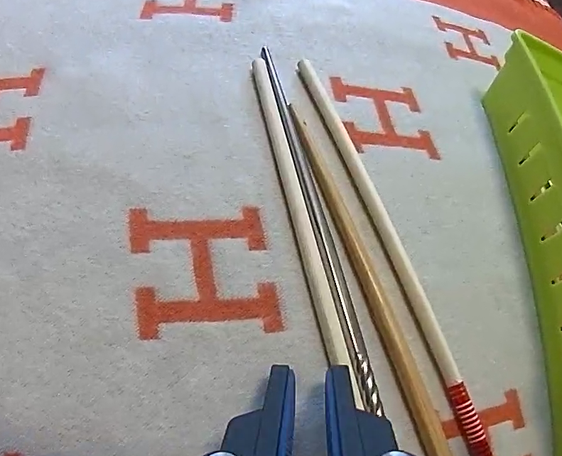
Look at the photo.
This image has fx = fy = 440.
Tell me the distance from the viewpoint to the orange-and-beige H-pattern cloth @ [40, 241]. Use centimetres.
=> 12.9 cm
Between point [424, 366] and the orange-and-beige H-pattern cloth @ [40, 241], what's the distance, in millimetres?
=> 139 mm
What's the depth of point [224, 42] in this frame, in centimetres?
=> 19.1 cm
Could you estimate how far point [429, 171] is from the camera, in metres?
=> 0.184 m
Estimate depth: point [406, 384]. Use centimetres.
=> 13.6 cm
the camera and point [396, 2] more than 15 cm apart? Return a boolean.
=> true
